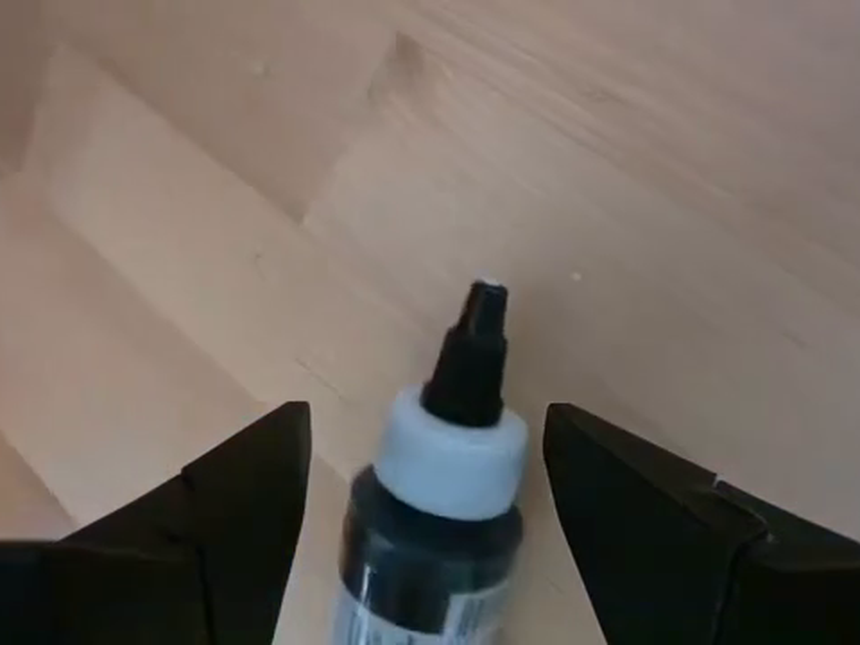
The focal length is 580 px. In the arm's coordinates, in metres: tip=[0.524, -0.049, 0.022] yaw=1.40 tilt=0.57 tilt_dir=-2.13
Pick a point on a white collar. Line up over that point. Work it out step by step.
White collar: at (443, 475)
Spot straight below the gripper: (426, 429)
Error right in the picture ≈ 0.005 m
Error up in the picture ≈ -0.006 m
Picture right, in the arm's axes = (cos(yaw), sin(yaw)) = (cos(1.40), sin(1.40)) = (0.170, 0.985)
Picture up, in the arm's axes = (-sin(yaw), cos(yaw)) = (-0.985, 0.170)
Move = error right × picture right + error up × picture up = 0.005 × (0.170, 0.985) + (-0.006) × (-0.985, 0.170) = (0.007, 0.004) m
Goal = tip + move = (0.524, -0.049) + (0.007, 0.004) = (0.531, -0.045) m
Length of the move = √(0.007² + 0.004²) = 0.008 m
Already lined up (within 0.02 m)? 0.008 < 0.02, so yes
